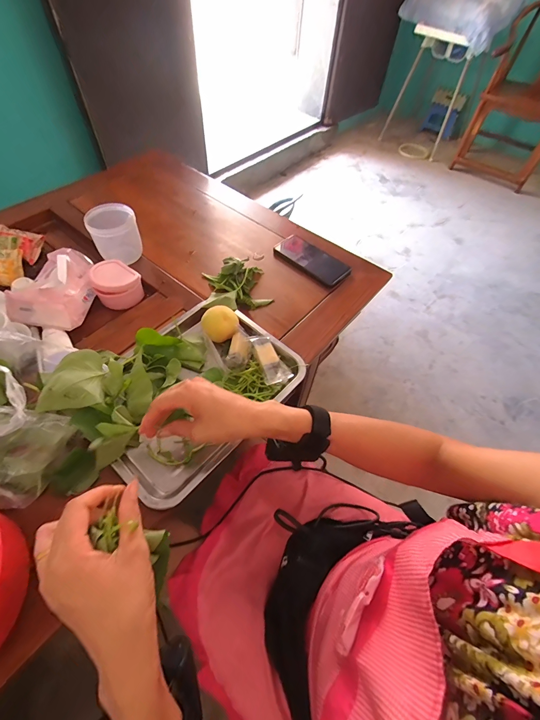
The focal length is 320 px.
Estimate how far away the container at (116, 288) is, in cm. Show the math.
Edges: (90, 284), (142, 284)
Physical size: about 10.1 cm
Size in the image = 142 - 90 = 52 px
Depth = focal length * physical size / size in the image = 320 * 10.1 / 52 = 62.2 cm
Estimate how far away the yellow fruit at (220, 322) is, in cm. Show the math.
Edges: (200, 324), (239, 324)
Physical size: about 6.6 cm
Size in the image = 239 - 200 = 39 px
Depth = focal length * physical size / size in the image = 320 * 6.6 / 39 = 54.2 cm
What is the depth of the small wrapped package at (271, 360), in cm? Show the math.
Edges: (260, 336), (282, 383)
Physical size: about 8.6 cm
Size in the image = sqrt((282 - 260)^2 + (383 - 336)^2) = 52 px
Depth = focal length * physical size / size in the image = 320 * 8.6 / 52 = 52.9 cm
